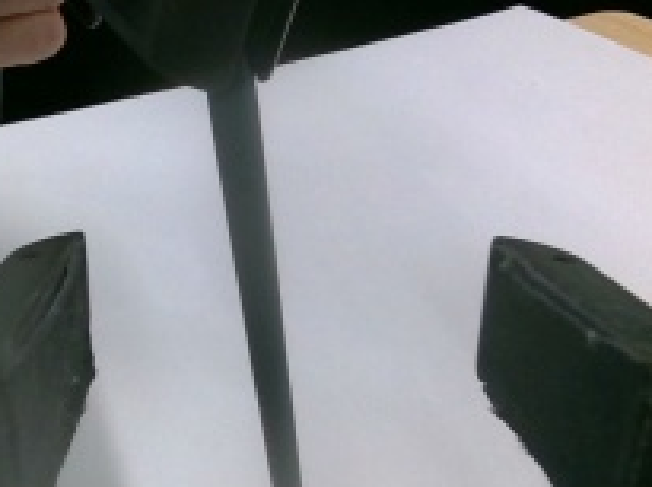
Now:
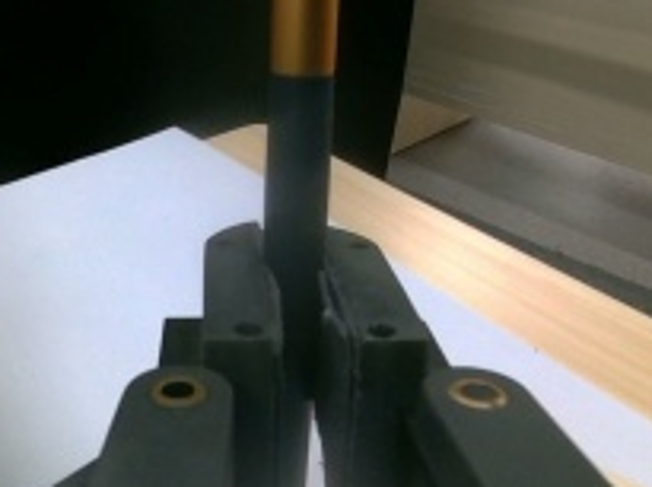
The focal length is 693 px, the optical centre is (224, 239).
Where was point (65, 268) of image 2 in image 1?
[428, 123]
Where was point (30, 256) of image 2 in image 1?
[388, 110]
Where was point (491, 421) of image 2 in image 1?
on the gripper
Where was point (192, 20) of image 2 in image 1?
out of view
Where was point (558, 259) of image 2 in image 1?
out of view
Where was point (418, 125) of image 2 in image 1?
out of view
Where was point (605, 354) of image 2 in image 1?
out of view
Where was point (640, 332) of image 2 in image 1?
out of view
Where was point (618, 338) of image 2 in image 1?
out of view
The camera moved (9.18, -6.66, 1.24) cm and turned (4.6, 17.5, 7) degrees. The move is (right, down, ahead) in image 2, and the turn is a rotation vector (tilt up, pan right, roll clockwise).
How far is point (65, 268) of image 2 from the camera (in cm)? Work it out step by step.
In image 1: (428, 123)
Lens distortion: small
Corrected for the turn = (428, 123) rotated by (-4.6, -17.5, -7) degrees = (199, 173)
Parallax in x = 199 - 65 = 134 px
Pixels from centre = 199 - 224 = -25 px
Depth = (focal length * move right - pixels from centre * move ahead) / parallax = (693 * 9.18 - (-25) * 1.24) / 134 = (6361.74 - (-31)) / 134 = 6392.74 / 134 = 47.7 cm
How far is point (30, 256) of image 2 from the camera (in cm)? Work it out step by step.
In image 1: (388, 110)
Lens distortion: small
Corrected for the turn = (388, 110) rotated by (-4.6, -17.5, -7) degrees = (160, 164)
Parallax in x = 160 - 30 = 130 px
Pixels from centre = 160 - 224 = -64 px
Depth = (focal length * move right - pixels from centre * move ahead) / parallax = (693 * 9.18 - (-64) * 1.24) / 130 = (6361.74 - (-79.36)) / 130 = 6441.1 / 130 = 49.5 cm
